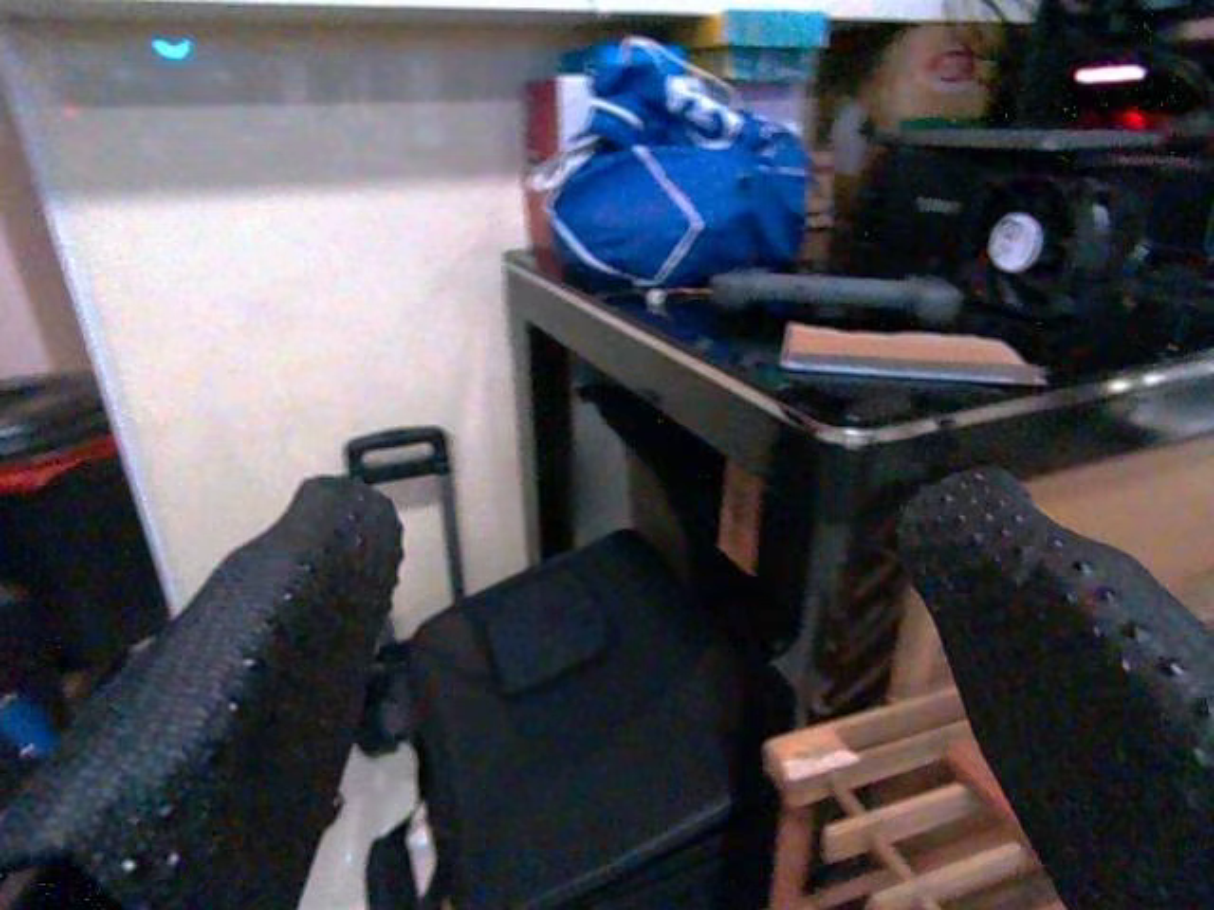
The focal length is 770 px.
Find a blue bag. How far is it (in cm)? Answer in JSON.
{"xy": [666, 179], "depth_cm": 73.1}
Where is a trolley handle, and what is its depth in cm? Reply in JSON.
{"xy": [401, 465], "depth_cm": 100.6}
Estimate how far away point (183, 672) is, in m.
0.061
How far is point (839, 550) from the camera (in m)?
0.467
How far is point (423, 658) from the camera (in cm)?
90.7
